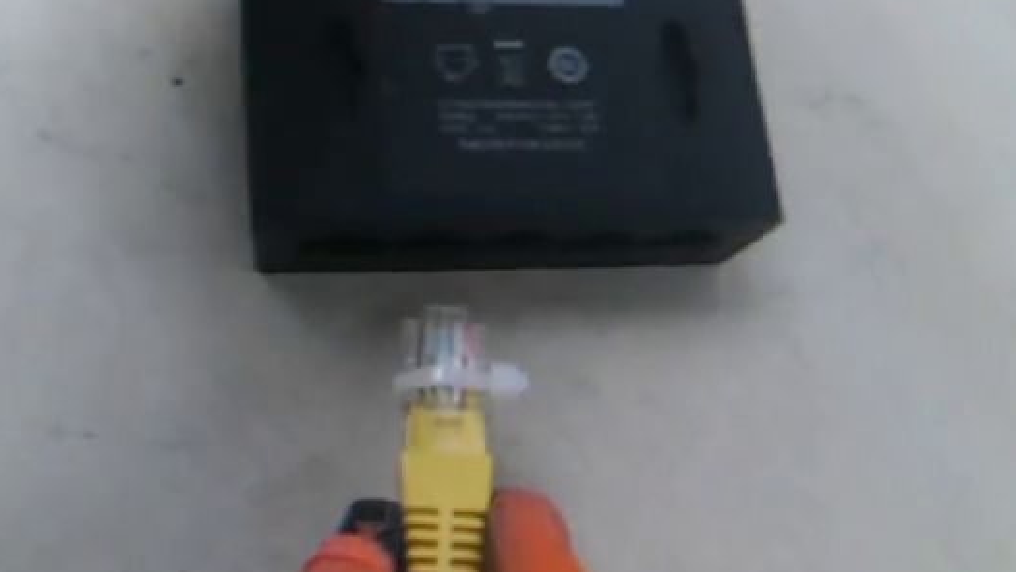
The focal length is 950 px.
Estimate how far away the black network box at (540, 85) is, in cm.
14.9
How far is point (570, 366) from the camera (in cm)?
16.0
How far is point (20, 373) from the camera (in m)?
0.14
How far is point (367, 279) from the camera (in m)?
0.16
